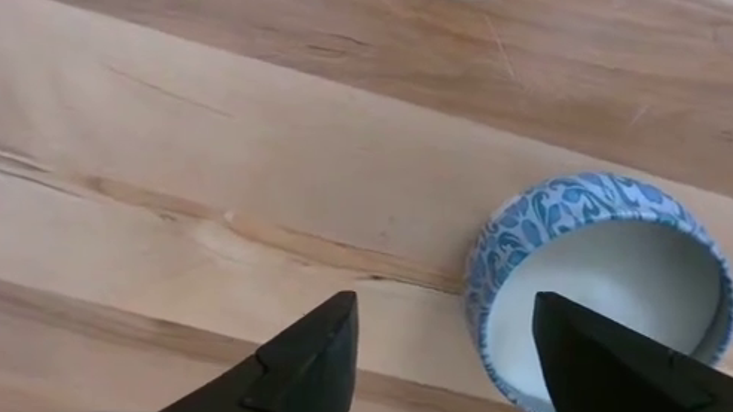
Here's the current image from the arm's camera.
[request] Q: in the gripper's own frame, how should the end effector translate to align with the blue-patterned candle bowl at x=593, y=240, in centimetres? Return JSON. Use signs: + is right and up.
[reply] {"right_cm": 3.1, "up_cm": 1.4}
